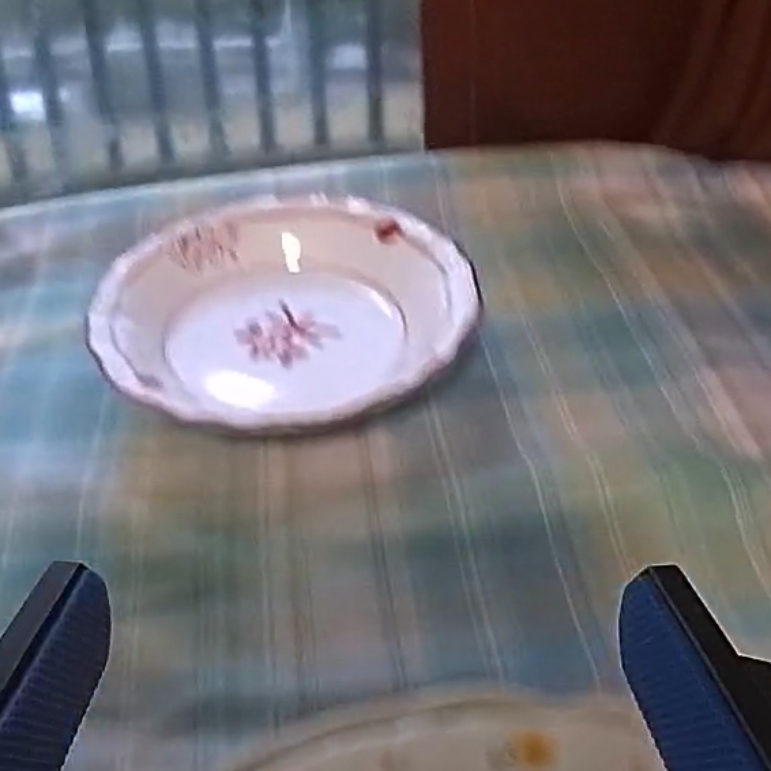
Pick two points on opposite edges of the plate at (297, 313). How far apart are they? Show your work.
Actual size ≈ 17.0 cm
Edges: (88, 325), (478, 302)
Size in the image = √((478 − 88)² + (325 − 302)²) = 391 px
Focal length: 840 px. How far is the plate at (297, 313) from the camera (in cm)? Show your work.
Depth = focal length × actual size ÷ size in the image = 840 × 17.0 ÷ 391 = 36.5 cm
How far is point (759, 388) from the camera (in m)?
0.35
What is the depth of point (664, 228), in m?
0.46
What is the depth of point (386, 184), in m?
0.49
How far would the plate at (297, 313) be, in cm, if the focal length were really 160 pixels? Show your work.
Depth = focal length × actual size ÷ size in the image = 160 × 17.0 ÷ 391 = 7.0 cm
